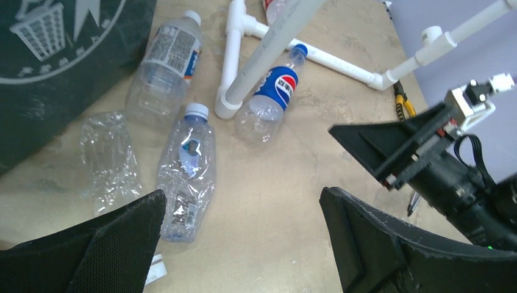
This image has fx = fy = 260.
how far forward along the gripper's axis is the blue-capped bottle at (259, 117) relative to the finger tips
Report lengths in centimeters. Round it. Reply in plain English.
Only counting the approach direction, the blue-capped bottle at (259, 117) is forward of the fingertip plane by 21 centimeters.
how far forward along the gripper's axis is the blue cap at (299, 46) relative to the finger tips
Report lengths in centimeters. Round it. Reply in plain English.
Only counting the approach direction, the blue cap at (299, 46) is forward of the fingertip plane by 40 centimeters.
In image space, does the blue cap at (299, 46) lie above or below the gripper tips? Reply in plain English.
In the picture, the blue cap at (299, 46) is above the gripper tips.
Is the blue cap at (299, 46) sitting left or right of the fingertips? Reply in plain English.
With respect to the fingers, the blue cap at (299, 46) is located on the right.
